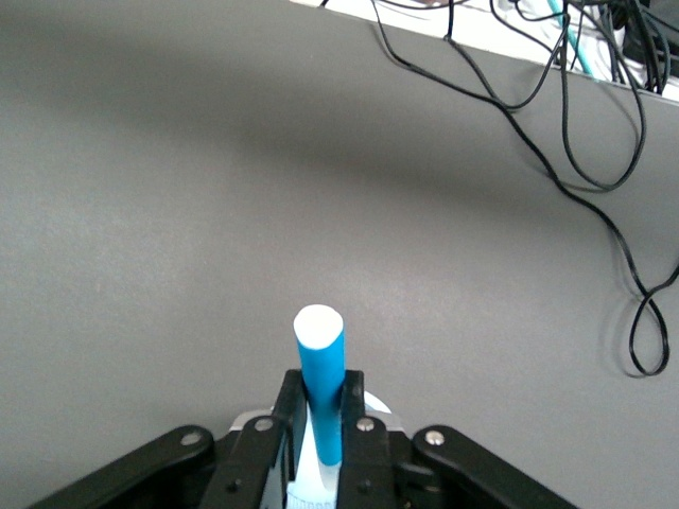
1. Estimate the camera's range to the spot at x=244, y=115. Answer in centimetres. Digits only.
38.6
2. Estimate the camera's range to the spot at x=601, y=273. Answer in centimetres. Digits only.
37.7
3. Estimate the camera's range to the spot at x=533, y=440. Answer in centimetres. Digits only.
32.5
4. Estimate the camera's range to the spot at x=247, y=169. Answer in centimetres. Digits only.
36.9
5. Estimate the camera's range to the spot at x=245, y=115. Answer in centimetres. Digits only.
38.6
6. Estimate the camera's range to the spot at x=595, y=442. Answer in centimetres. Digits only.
33.0
